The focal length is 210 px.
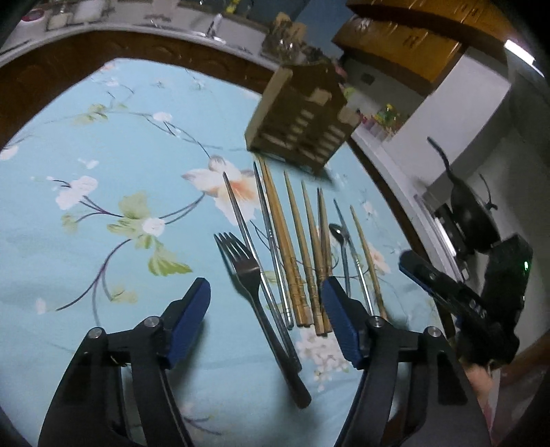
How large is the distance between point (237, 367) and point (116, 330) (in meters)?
0.089

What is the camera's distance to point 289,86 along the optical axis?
23.6cm

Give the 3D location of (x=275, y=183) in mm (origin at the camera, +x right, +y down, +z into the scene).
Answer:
(14, -59, 290)

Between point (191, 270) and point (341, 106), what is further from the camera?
point (341, 106)

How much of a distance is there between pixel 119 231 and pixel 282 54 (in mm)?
1697

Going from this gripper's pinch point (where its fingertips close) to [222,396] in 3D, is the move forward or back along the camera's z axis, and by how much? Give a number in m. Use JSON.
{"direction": "back", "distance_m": 0.022}

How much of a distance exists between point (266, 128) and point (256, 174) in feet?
0.247

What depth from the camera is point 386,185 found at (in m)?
0.558

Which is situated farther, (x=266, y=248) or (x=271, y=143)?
(x=271, y=143)

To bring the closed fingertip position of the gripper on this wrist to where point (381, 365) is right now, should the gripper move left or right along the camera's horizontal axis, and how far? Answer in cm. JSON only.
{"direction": "right", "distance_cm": 3.8}

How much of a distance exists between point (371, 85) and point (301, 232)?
5.569ft

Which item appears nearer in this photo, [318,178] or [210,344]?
[210,344]

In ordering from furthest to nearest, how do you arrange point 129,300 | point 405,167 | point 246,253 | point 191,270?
point 405,167 > point 246,253 > point 191,270 > point 129,300

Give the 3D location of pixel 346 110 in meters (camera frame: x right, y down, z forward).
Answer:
(0.142, -0.200, 0.312)

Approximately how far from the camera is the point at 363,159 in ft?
2.128

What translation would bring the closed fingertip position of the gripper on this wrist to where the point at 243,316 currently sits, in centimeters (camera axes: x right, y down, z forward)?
(-1.6, 3.6, 2.6)

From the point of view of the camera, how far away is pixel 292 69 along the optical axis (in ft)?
0.857

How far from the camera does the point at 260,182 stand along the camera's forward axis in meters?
0.274

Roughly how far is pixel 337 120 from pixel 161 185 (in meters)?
0.265

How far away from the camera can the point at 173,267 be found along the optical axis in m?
0.152

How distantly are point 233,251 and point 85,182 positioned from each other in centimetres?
16.1

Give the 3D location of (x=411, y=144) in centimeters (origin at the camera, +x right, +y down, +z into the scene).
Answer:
(68.7, -37.8, 76.4)

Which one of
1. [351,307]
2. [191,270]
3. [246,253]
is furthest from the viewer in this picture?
[246,253]

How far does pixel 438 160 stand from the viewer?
64.0cm

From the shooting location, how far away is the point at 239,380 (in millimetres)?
122

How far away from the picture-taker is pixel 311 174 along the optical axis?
14.37 inches

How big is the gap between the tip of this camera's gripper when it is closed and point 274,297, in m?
0.059
